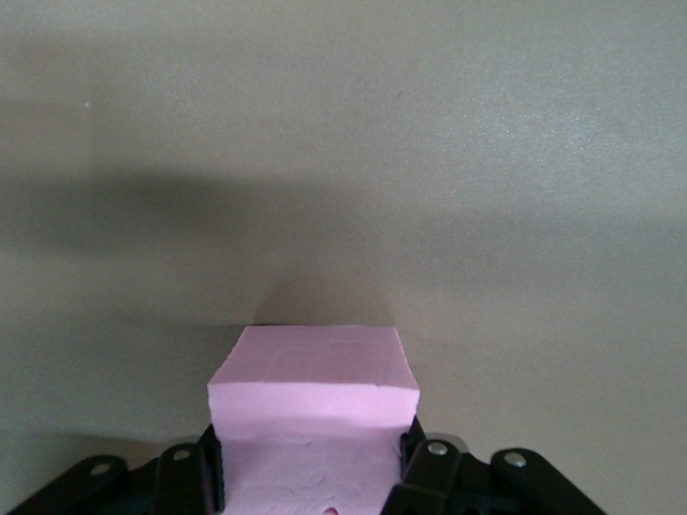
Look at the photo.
Prompt: How far away does the matte pink foam cube at (312, 388) sit from the point where this was shot? A rough figure will do.
Response: approximately 118 mm

Prompt: What's the range from the camera to the spot at (625, 379)? A rough figure will do.
Response: approximately 179 mm

Prompt: How far apart are the matte pink foam cube at (312, 388) and the spot at (552, 307) in real space, point to point? A rough figure will do.
Response: approximately 111 mm

Prompt: please estimate depth for the spot at (380, 326)
A rough figure will do.
Response: approximately 175 mm

Prompt: How much further from the lens than the spot at (298, 33) is the spot at (618, 361)? A rough figure will do.
Response: approximately 25 mm

Prompt: Can you tell if the spot at (605, 410) is more than 400 mm away from the camera? True or false?
Response: false

Prompt: i need the depth for the spot at (552, 307)
A rough figure will do.
Response: approximately 173 mm

